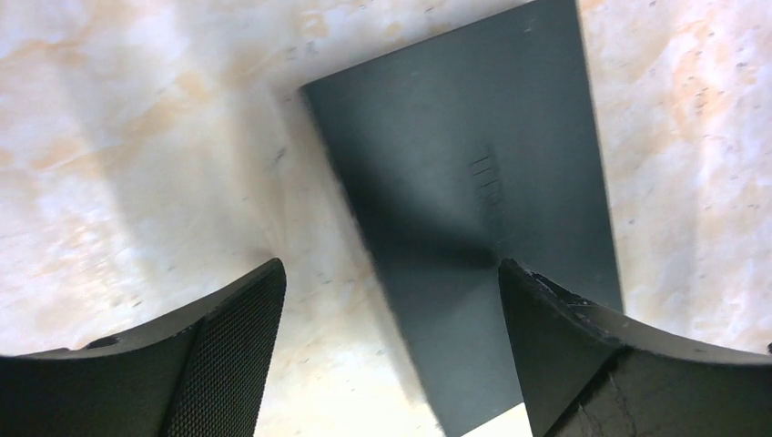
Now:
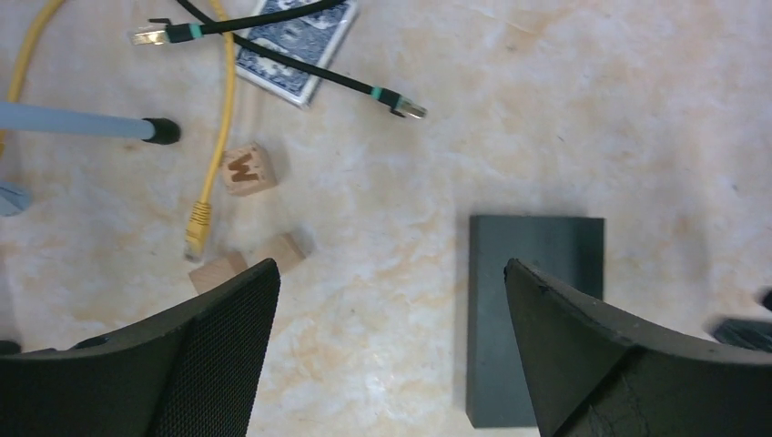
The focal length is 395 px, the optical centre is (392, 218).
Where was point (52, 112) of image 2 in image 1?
out of view
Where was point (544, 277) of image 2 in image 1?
on the gripper
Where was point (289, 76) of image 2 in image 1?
out of view
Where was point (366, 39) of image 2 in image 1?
out of view
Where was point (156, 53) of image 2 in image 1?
out of view
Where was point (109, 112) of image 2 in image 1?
out of view
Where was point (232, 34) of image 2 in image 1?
out of view
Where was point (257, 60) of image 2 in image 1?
out of view
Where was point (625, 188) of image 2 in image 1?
out of view
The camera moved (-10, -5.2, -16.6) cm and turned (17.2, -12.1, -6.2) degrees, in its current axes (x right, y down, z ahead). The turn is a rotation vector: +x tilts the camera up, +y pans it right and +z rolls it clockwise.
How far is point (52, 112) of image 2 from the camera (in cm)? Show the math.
Same point in image 1: out of view, so can't triangulate
Depth ≈ 20.9 cm
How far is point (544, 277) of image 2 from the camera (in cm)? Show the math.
Same point in image 1: it moves with the camera, so can't triangulate
Depth ≈ 12.1 cm
